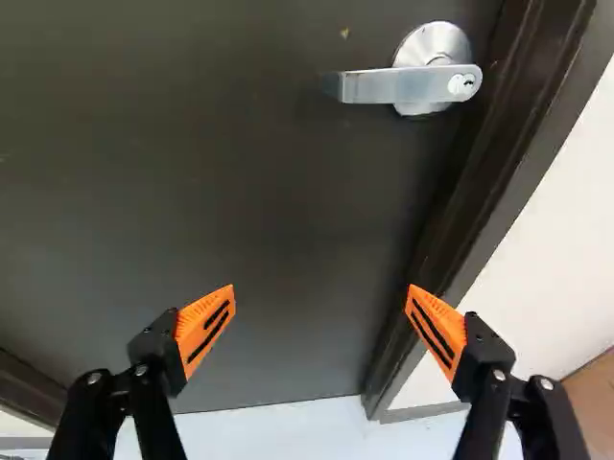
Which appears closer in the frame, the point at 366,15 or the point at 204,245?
the point at 366,15

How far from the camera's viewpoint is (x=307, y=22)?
0.686 ft

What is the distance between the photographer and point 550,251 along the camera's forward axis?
363 millimetres

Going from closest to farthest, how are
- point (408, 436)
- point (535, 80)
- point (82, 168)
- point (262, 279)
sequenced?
point (535, 80) → point (82, 168) → point (262, 279) → point (408, 436)

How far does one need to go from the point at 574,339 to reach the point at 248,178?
91.1 cm

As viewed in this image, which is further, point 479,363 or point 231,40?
point 231,40

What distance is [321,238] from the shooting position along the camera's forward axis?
0.367 metres

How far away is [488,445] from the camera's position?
0.256ft

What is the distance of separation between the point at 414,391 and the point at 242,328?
582mm

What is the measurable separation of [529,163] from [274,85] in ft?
0.873

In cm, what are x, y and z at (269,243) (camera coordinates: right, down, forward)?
(-7.4, 0.7, 36.6)

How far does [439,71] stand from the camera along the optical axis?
0.183 m

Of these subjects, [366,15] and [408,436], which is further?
[408,436]

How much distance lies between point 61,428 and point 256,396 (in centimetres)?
81.2

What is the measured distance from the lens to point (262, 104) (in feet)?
0.811

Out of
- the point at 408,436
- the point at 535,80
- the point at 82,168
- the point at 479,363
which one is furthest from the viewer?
the point at 408,436

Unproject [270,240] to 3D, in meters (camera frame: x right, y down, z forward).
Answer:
(-0.071, 0.001, 0.361)

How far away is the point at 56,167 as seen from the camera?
267 mm

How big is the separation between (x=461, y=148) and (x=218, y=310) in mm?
315

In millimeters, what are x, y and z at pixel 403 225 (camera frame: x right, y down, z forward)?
(140, -22, 364)

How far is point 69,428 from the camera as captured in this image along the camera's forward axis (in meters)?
0.080

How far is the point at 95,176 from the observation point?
0.278 meters

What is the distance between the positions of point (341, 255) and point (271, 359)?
15.68 inches
